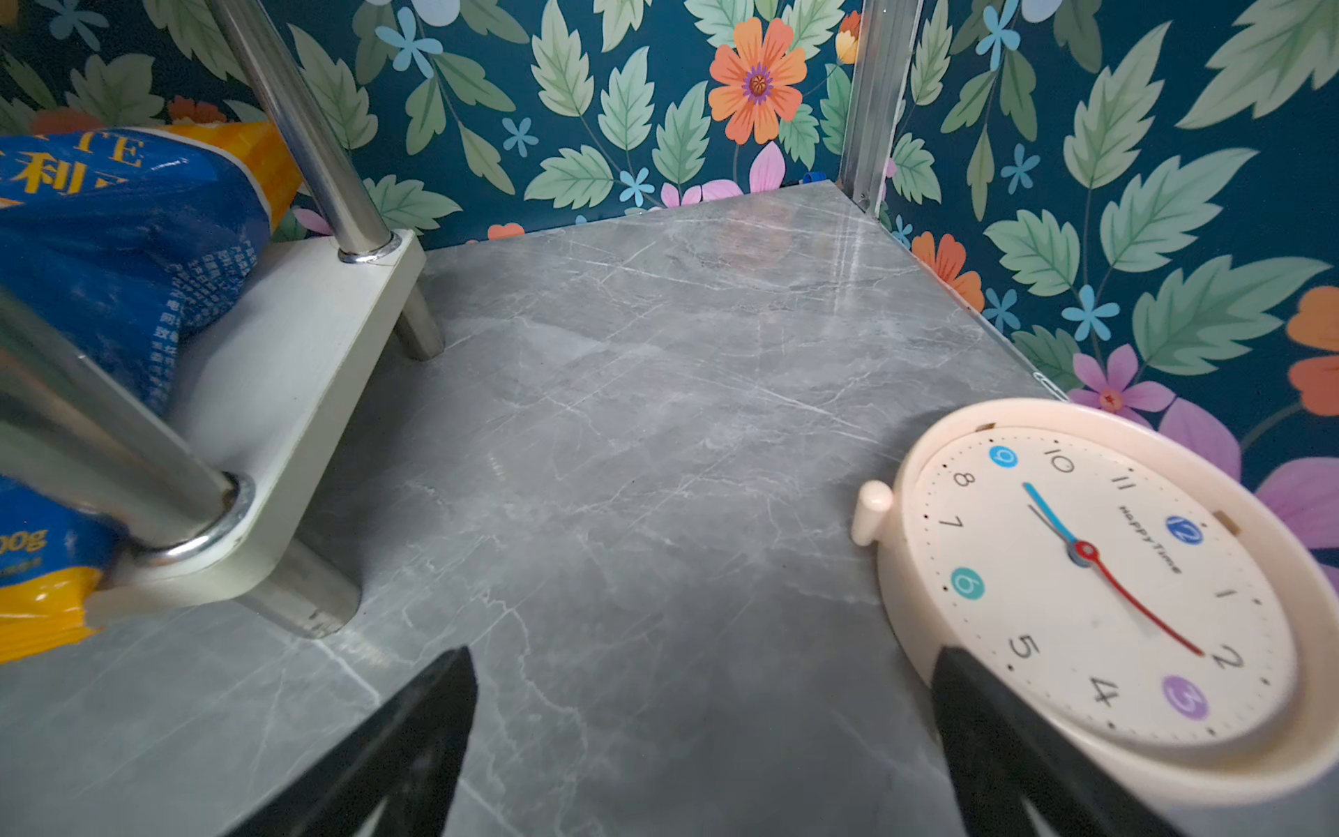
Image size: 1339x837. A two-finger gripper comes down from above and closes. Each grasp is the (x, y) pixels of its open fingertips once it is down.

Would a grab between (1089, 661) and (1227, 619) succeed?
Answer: Yes

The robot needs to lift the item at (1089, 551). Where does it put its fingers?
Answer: [[1087, 638], [1205, 610]]

